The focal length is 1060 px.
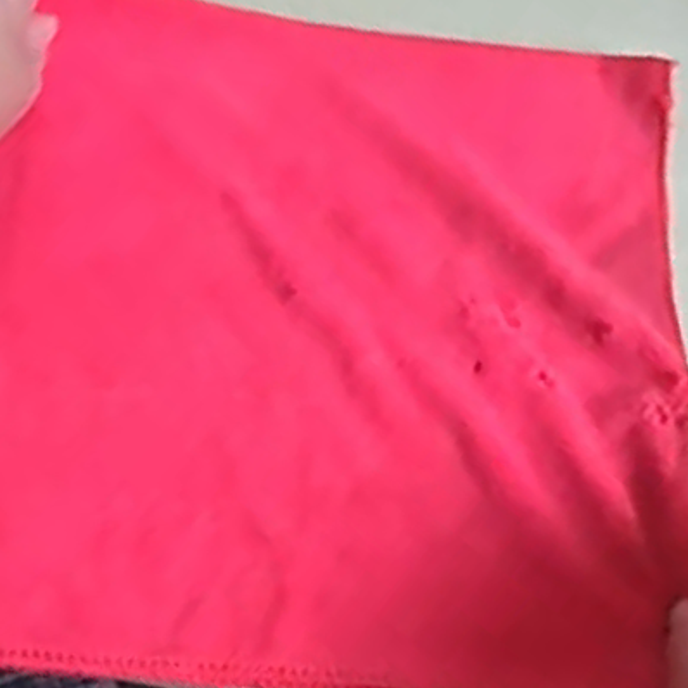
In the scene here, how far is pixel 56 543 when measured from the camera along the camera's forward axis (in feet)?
1.29

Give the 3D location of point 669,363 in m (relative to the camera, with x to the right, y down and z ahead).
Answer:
(0.133, 0.009, 0.436)

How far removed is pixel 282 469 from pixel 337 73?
7.96 inches

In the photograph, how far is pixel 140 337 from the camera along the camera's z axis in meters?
0.44

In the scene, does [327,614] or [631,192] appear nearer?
[327,614]

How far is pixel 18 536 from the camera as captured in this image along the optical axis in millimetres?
395

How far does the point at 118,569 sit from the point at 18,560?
3.8 centimetres

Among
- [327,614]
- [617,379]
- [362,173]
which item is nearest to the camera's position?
[327,614]

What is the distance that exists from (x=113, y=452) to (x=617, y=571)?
20.0 centimetres

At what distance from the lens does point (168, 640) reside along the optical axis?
0.38 metres

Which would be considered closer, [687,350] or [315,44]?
[687,350]

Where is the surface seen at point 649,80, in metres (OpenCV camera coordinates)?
(0.143, -0.123, 0.509)

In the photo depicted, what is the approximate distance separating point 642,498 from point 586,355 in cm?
6.5

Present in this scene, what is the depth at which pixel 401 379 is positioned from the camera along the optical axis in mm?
435

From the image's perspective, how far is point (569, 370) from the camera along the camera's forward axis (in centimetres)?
43.8

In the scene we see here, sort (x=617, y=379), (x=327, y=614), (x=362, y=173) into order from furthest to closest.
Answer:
(x=362, y=173)
(x=617, y=379)
(x=327, y=614)

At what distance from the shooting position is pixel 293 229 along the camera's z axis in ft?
1.54

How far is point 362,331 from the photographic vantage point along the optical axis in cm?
44.6

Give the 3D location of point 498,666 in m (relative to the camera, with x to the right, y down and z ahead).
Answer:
(0.056, 0.117, 0.379)

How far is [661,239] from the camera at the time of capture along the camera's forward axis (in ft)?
1.56

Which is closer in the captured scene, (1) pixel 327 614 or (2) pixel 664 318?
(1) pixel 327 614

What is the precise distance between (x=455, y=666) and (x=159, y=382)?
163mm

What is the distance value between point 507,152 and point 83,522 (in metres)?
0.25
